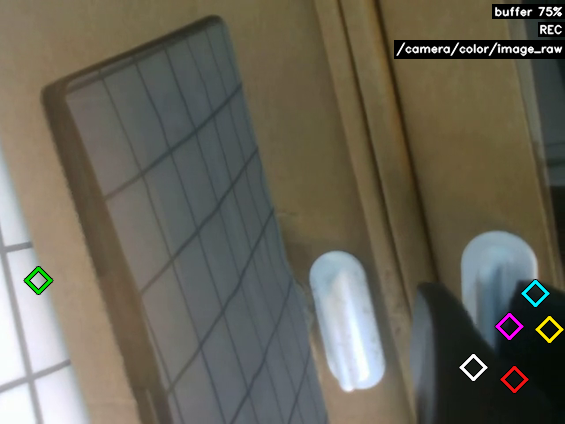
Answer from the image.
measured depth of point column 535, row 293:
0.106 m
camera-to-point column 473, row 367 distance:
0.078 m
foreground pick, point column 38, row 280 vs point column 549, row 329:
point column 549, row 329
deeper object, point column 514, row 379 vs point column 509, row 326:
point column 509, row 326
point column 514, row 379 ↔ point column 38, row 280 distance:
0.186 m
